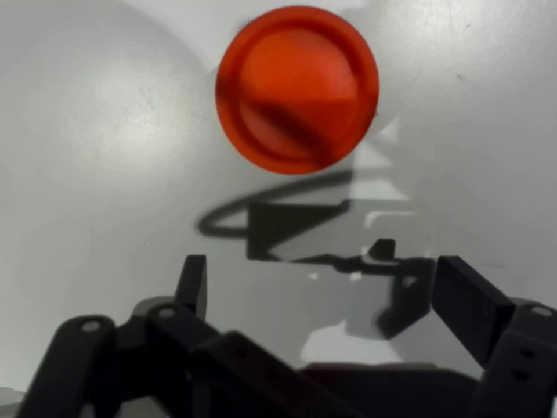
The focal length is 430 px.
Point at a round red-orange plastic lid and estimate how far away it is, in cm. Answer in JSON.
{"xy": [297, 87], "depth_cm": 13.5}
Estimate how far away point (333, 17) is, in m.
0.13
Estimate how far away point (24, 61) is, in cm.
19.4
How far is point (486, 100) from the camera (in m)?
0.18
